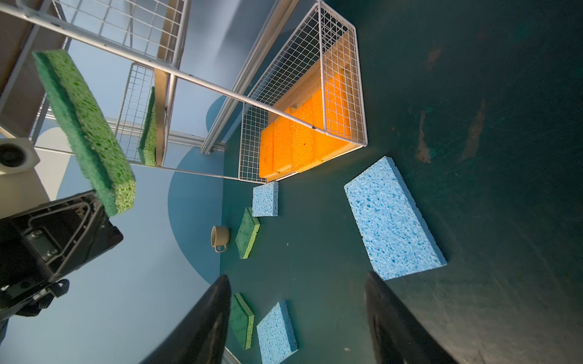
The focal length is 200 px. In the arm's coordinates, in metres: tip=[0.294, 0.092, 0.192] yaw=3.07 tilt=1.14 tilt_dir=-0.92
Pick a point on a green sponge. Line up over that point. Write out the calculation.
Green sponge: at (104, 164)
Where the gripper would land: (452, 263)
Gap right in the image ~ -0.125 m
Gap up in the image ~ 0.071 m
Image right, in the arm's axes = (cos(yaw), sin(yaw)) = (cos(3.07), sin(3.07)) = (-0.997, 0.072)
Image up, in the arm's axes = (-sin(yaw), cos(yaw)) = (-0.072, -0.997)
Move = gap right * image right + gap up * image up = -0.125 * (-0.997, 0.072) + 0.071 * (-0.072, -0.997) = (0.120, -0.080) m
Target = tip + move = (0.294, 0.092) + (0.120, -0.080) = (0.414, 0.012) m
Distance to move = sqrt(0.120**2 + (-0.080)**2) = 0.144 m
Lined up to begin with (within 0.02 m)? 0.144 >= 0.02, so no
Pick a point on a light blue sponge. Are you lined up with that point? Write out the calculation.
Light blue sponge: at (278, 345)
Where the gripper would land: (452, 263)
Gap right in the image ~ -0.301 m
Gap up in the image ~ -0.160 m
Image right, in the arm's axes = (cos(yaw), sin(yaw)) = (cos(3.07), sin(3.07)) = (-0.997, 0.072)
Image up, in the arm's axes = (-sin(yaw), cos(yaw)) = (-0.072, -0.997)
Move = gap right * image right + gap up * image up = -0.301 * (-0.997, 0.072) + (-0.160) * (-0.072, -0.997) = (0.312, 0.138) m
Target = tip + move = (0.294, 0.092) + (0.312, 0.138) = (0.606, 0.230) m
Distance to move = sqrt(0.312**2 + 0.138**2) = 0.341 m
Lined up (within 0.02 m)? 0.341 >= 0.02, so no
